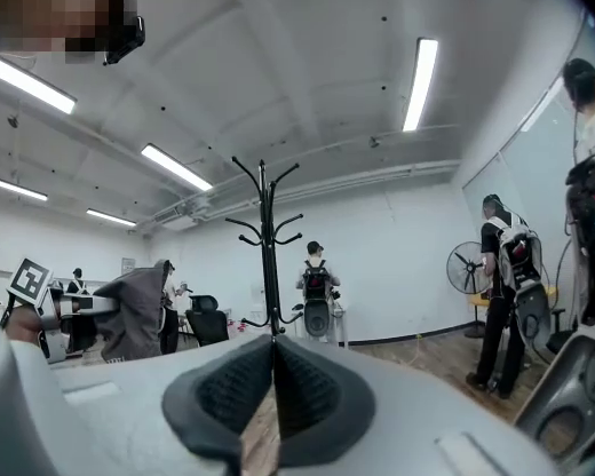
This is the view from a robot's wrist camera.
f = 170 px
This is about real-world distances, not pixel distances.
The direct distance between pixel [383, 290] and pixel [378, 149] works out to 260 centimetres.
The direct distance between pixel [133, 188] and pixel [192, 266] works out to 241 centimetres.
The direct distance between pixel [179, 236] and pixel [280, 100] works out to 427 centimetres.
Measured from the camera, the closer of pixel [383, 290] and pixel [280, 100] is pixel [280, 100].
